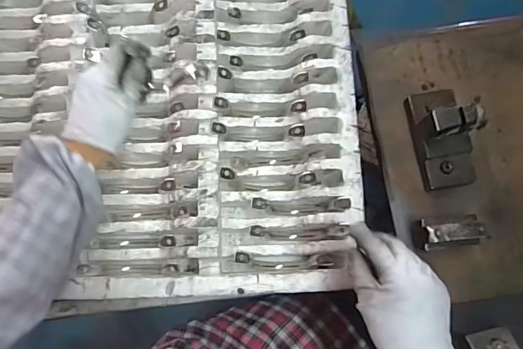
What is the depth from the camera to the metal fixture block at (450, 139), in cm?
54.7
